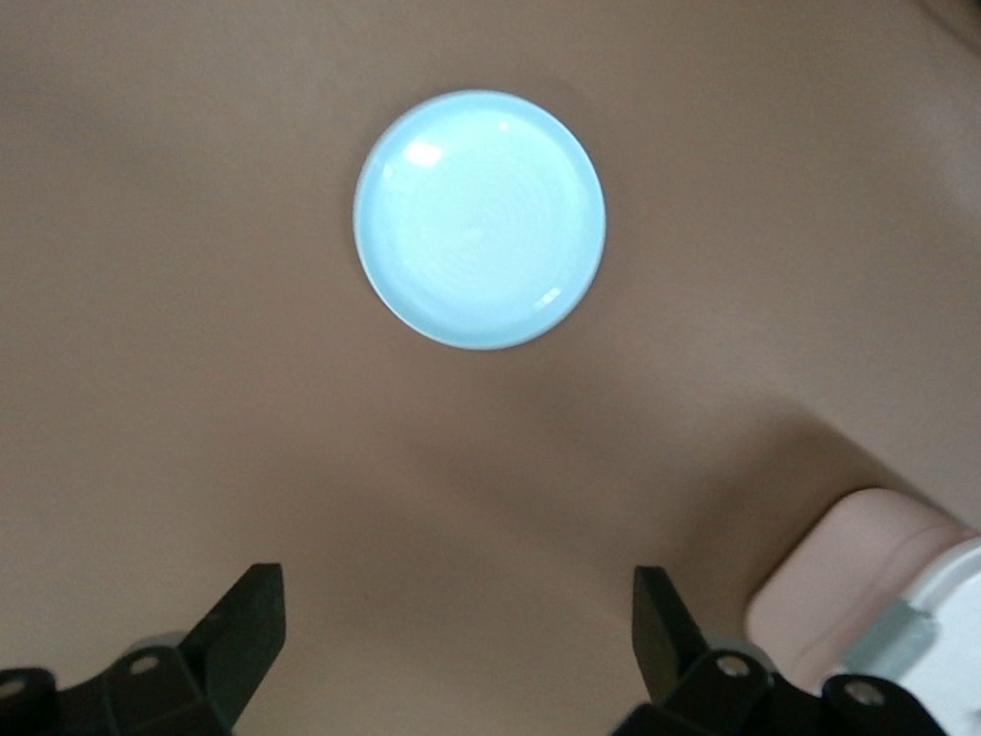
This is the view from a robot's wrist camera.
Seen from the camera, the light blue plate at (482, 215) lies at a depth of 45.2 cm.
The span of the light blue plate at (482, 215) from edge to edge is 18.8 cm.
